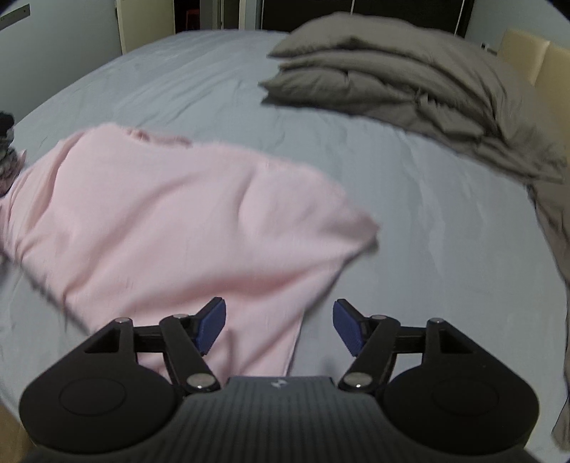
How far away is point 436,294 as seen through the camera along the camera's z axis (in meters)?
0.274

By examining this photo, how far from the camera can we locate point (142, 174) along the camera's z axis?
0.272 metres

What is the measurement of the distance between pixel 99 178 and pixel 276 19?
7.986ft

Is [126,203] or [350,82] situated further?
[350,82]

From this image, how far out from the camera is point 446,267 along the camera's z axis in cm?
29.9

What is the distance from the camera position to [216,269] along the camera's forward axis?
0.717ft

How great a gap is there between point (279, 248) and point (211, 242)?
0.216ft

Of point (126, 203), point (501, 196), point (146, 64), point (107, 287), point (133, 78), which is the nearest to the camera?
point (107, 287)

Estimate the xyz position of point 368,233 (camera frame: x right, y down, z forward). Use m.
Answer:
(0.097, -0.009, 0.289)

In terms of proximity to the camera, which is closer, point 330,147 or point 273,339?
point 273,339

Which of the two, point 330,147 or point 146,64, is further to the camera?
point 146,64

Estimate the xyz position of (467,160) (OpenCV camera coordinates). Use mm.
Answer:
(425, -184, 482)

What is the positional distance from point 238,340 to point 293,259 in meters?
0.092

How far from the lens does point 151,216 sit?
233mm

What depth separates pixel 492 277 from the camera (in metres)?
0.294

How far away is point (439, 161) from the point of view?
0.454 metres

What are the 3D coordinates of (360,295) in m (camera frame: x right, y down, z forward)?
(0.082, 0.056, 0.268)

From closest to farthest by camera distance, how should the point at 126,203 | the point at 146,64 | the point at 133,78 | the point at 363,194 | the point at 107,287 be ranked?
the point at 107,287, the point at 126,203, the point at 363,194, the point at 133,78, the point at 146,64

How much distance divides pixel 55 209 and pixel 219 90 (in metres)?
0.454

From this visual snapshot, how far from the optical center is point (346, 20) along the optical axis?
0.496 metres

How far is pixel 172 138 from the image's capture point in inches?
14.23

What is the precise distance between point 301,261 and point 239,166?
131mm

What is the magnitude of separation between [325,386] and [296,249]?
0.208 metres
